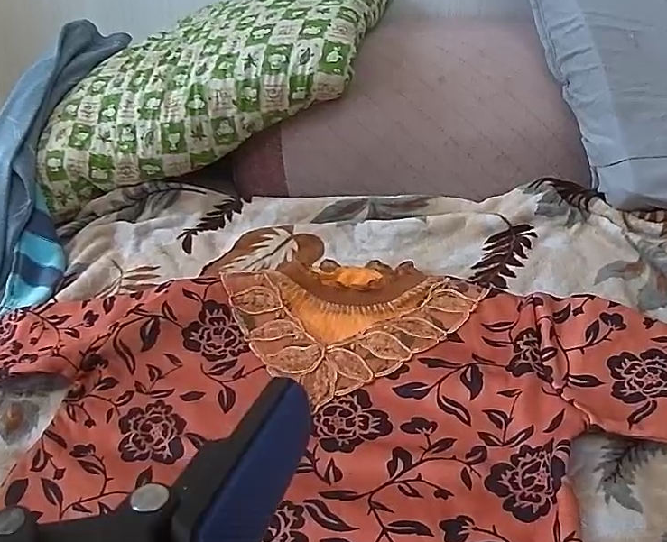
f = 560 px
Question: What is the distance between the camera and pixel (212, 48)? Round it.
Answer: approx. 29 inches

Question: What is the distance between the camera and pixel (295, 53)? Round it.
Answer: approx. 27 inches

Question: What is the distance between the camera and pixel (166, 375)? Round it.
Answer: approx. 21 inches

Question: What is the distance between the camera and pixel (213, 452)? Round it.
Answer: approx. 4 inches

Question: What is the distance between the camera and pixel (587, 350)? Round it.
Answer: approx. 18 inches

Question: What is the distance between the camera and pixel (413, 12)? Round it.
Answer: approx. 37 inches

